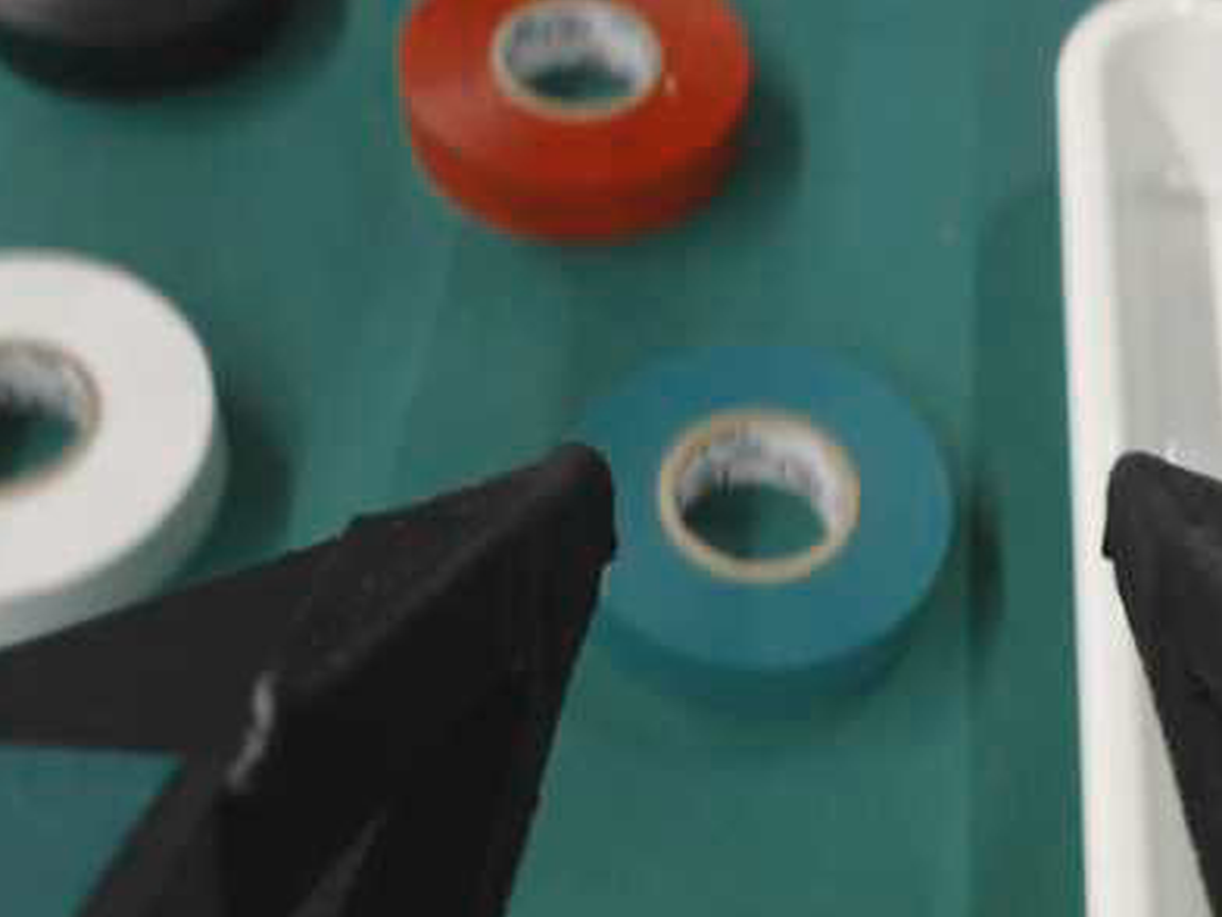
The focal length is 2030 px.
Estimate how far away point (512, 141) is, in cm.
41.1
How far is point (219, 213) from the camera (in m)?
0.42
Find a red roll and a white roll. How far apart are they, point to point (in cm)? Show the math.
Red roll: at (575, 70), depth ≈ 44.5 cm
White roll: at (20, 332), depth ≈ 37.1 cm
Gap in the image plane ≈ 10.9 cm
Depth gap = 44.5 - 37.1 = 7.4 cm
Total distance = √(gap in the image plane² + depth gap²) = √(10.9² + 7.4²) = 13.2 cm
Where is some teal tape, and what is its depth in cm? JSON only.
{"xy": [790, 419], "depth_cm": 38.3}
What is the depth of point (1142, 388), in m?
0.41
